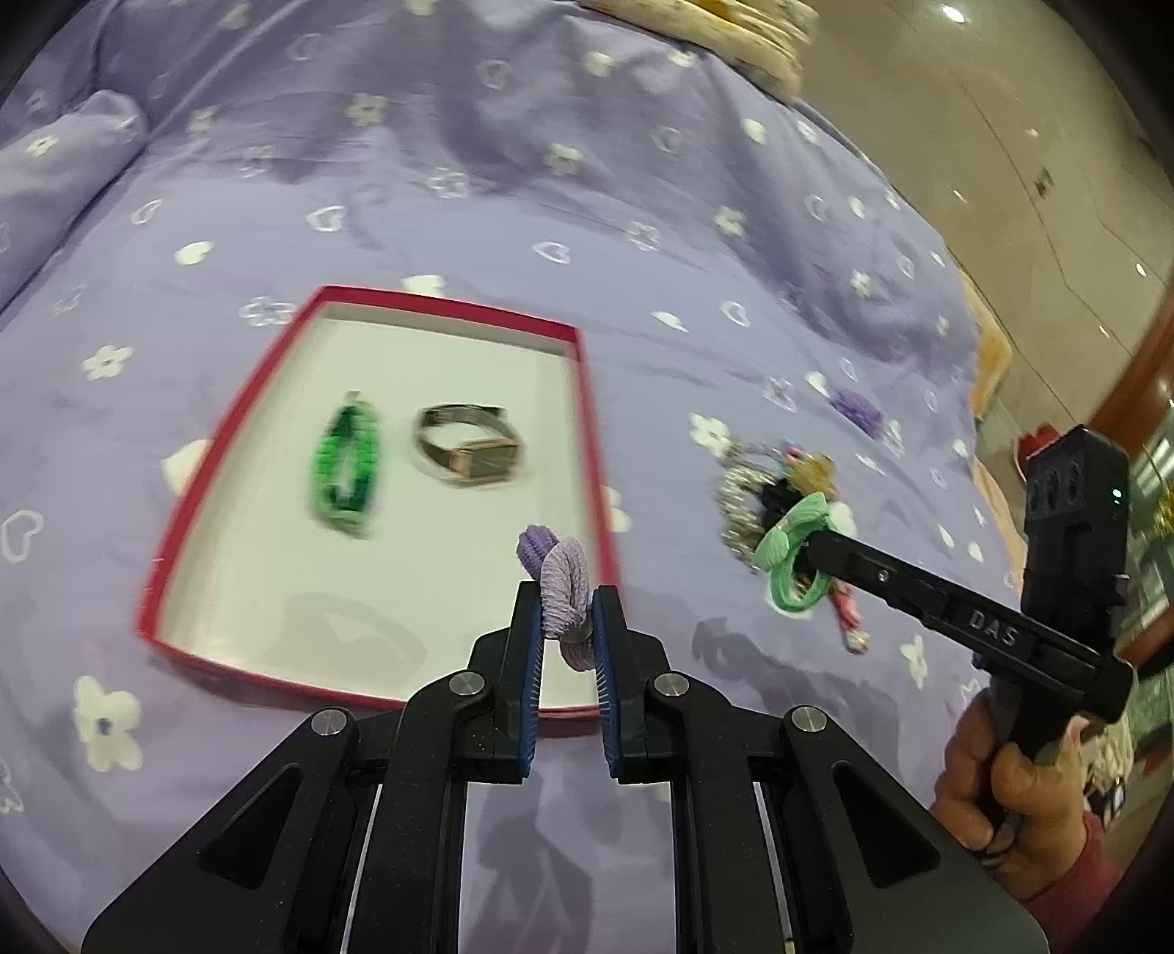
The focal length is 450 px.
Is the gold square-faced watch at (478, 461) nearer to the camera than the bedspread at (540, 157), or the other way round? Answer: the gold square-faced watch
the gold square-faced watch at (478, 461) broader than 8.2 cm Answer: no
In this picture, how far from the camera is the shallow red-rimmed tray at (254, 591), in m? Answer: approx. 0.170 m
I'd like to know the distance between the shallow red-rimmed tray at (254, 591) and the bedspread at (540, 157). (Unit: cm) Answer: approx. 51.1 cm
